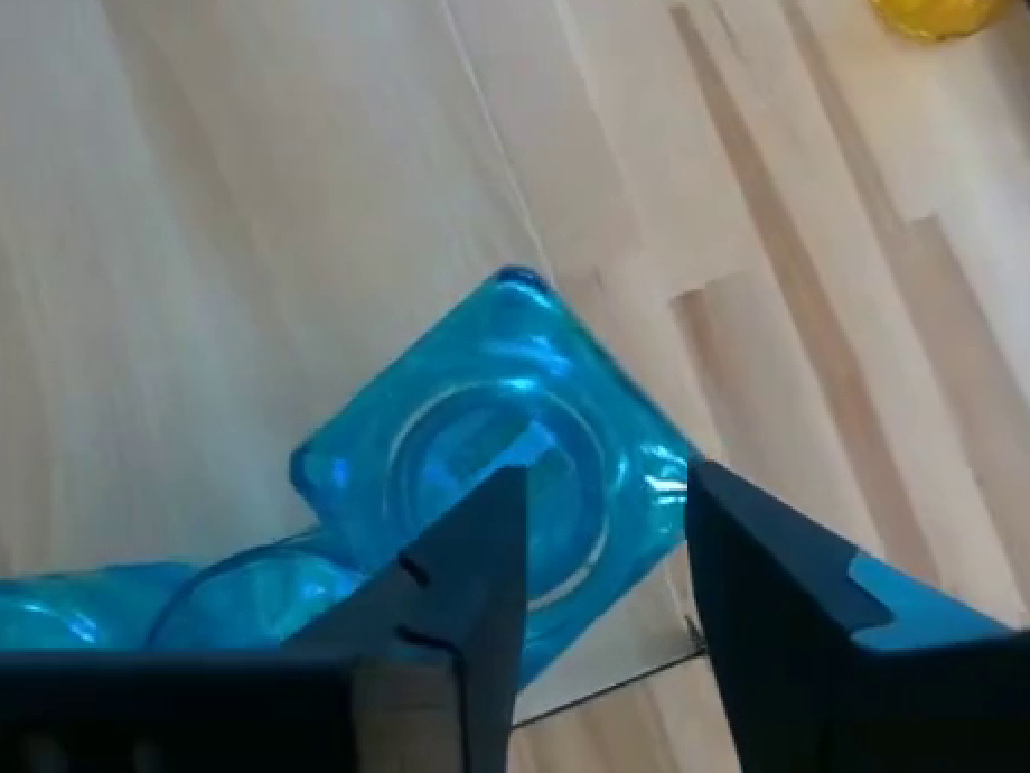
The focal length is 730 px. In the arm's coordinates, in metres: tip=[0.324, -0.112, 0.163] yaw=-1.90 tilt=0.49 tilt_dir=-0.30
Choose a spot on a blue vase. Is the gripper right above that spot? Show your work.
Blue vase: pixel (504, 393)
Where the gripper would land: (574, 479)
Gap right in the image ~ -0.018 m
Gap up in the image ~ 0.017 m
Image right, in the arm's axes = (cos(yaw), sin(yaw)) = (cos(-1.90), sin(-1.90)) = (-0.323, -0.946)
Image up, in the arm's axes = (-sin(yaw), cos(yaw)) = (0.946, -0.323)
Move = gap right * image right + gap up * image up = -0.018 * (-0.323, -0.946) + 0.017 * (0.946, -0.323) = (0.022, 0.012) m
New position = tip + move = (0.324, -0.112) + (0.022, 0.012) = (0.346, -0.100) m
Length of the move = sqrt(0.022**2 + 0.012**2) = 0.025 m
Lined up (within 0.02 m)? 0.025 >= 0.02, so no
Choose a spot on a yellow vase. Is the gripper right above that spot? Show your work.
Yellow vase: pixel (937, 1)
Where the gripper would land: (574, 479)
Gap right in the image ~ 0.141 m
Gap up in the image ~ 0.184 m
Image right, in the arm's axes = (cos(yaw), sin(yaw)) = (cos(-1.90), sin(-1.90)) = (-0.323, -0.946)
Image up, in the arm's axes = (-sin(yaw), cos(yaw)) = (0.946, -0.323)
Move = gap right * image right + gap up * image up = 0.141 * (-0.323, -0.946) + 0.184 * (0.946, -0.323) = (0.129, -0.193) m
New position = tip + move = (0.324, -0.112) + (0.129, -0.193) = (0.453, -0.305) m
Length of the move = sqrt(0.129**2 + (-0.193)**2) = 0.232 m
Lined up (within 0.02 m)? 0.232 >= 0.02, so no
